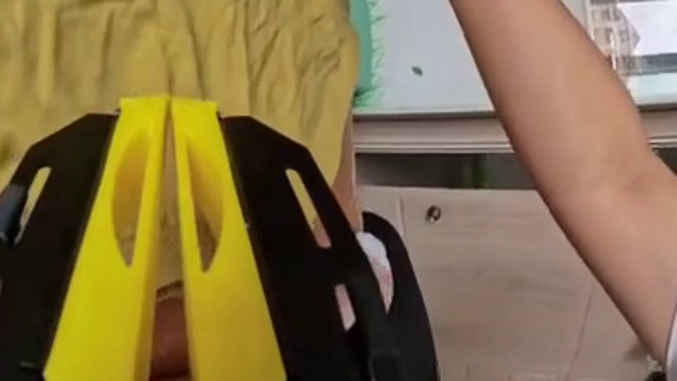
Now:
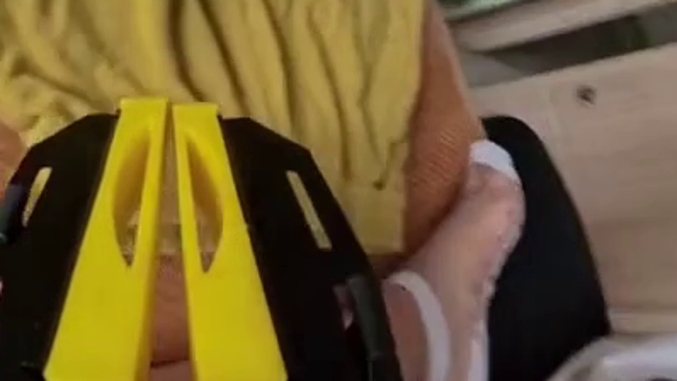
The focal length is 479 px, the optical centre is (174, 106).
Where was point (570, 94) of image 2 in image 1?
[422, 210]
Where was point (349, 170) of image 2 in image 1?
hidden
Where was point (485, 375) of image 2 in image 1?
out of view
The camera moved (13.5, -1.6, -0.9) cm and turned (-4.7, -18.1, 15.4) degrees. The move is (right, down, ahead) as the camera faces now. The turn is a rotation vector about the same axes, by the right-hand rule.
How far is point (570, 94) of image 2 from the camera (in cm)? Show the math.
Same point in image 1: (422, 210)
Lens distortion: too large to triangulate
Depth: about 138.3 cm
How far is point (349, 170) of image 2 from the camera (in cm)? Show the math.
Same point in image 1: hidden, so can't triangulate
Depth: about 56.1 cm
